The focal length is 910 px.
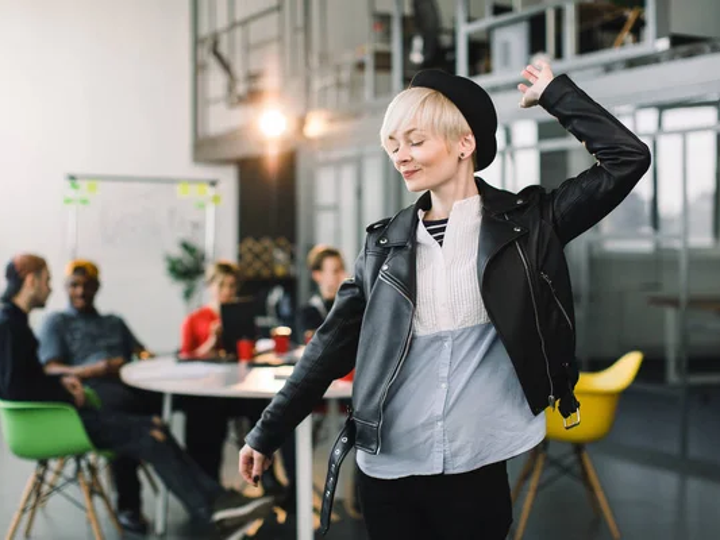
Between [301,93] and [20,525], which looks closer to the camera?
[20,525]

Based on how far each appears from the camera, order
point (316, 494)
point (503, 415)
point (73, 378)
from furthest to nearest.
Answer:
point (316, 494) → point (73, 378) → point (503, 415)

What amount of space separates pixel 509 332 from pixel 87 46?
1124cm

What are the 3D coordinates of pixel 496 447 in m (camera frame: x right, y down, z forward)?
(0.25, 0.33, 1.68)

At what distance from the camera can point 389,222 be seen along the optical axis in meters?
1.79

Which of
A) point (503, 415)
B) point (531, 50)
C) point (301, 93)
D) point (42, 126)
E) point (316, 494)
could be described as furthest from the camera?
point (42, 126)

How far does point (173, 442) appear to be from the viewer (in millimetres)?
4020

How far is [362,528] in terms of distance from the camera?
14.3 ft

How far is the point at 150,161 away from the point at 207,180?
2.60 ft

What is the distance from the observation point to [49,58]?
11.5 m

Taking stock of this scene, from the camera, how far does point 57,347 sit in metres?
4.95

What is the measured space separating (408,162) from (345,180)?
747 centimetres

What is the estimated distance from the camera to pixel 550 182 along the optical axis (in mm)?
6601

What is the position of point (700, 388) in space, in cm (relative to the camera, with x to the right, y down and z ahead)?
(222, 77, 594)

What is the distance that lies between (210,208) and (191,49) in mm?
2213

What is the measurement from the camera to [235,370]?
13.9 feet

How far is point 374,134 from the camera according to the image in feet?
26.9

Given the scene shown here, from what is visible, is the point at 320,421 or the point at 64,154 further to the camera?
the point at 64,154

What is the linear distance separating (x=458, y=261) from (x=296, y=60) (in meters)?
9.13

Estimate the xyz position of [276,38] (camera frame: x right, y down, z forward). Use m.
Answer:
(-1.07, -2.95, 11.59)

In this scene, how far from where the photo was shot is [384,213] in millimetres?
8406

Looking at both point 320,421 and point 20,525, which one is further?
point 320,421

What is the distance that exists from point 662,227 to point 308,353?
4703 mm
